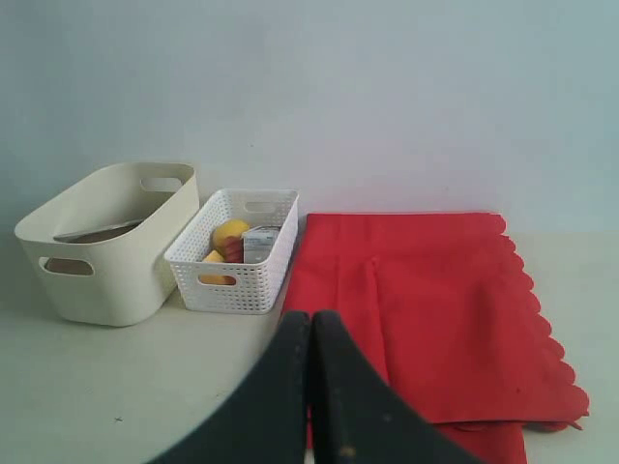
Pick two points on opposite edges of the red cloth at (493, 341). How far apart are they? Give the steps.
Physical size ≈ 44.9 cm
Endpoints: (329, 214), (586, 413)
Size in pixels = √((586 - 329)² + (413 - 214)²) = 325 px
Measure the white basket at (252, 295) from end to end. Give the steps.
Physical size ≈ 17.4 cm
Endpoints: (168, 250), (290, 252)
Size in pixels = √((290 - 168)² + (252 - 250)²) = 122 px
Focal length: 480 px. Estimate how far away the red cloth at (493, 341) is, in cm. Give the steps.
Distance from the camera = focal length · physical size / size in pixels = 480 · 44.9 / 325 = 66.3 cm
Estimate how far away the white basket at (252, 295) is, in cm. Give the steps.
Distance from the camera = focal length · physical size / size in pixels = 480 · 17.4 / 122 = 68.5 cm
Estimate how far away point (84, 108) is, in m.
0.769
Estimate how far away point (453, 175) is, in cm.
73.2
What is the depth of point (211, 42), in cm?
68.1
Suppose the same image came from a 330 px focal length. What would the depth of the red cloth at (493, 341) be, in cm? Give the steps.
Distance from the camera = focal length · physical size / size in pixels = 330 · 44.9 / 325 = 45.6 cm
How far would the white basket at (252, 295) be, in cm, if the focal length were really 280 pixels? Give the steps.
Distance from the camera = focal length · physical size / size in pixels = 280 · 17.4 / 122 = 39.9 cm
